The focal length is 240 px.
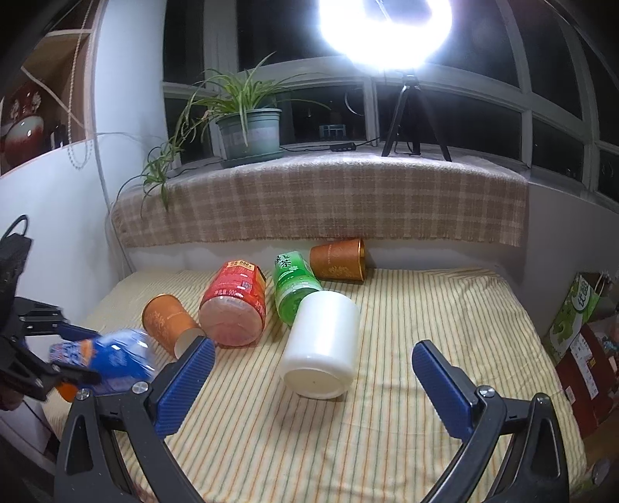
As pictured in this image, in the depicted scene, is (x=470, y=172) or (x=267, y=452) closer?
(x=267, y=452)

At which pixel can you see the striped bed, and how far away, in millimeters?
(426, 310), 316 millimeters

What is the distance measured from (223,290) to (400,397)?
23.0 cm

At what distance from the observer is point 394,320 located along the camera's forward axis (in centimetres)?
31.1

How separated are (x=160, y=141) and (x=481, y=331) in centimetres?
96.6

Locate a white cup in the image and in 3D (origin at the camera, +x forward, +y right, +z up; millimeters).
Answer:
(323, 343), at (205, 11, -67)

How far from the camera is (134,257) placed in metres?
0.524

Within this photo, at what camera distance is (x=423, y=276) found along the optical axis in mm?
381

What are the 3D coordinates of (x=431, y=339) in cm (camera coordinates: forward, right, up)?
(27.1, 15.6, -9.2)

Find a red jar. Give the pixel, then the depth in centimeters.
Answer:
(236, 306), 26.3 centimeters

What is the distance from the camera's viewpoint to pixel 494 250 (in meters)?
0.364

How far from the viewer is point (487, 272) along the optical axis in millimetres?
368

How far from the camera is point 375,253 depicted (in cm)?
41.0

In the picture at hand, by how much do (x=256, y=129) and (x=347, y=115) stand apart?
0.720 meters

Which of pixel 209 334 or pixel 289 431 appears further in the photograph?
pixel 209 334

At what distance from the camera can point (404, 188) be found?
1.119 ft

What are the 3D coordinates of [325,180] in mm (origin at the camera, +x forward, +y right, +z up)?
(358, 22, 138)

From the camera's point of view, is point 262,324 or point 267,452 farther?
point 262,324

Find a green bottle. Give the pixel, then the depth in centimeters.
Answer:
(292, 284), 29.7 centimeters

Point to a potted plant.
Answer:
[248,127]

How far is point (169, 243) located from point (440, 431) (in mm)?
588

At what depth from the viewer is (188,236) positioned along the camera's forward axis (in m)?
0.456
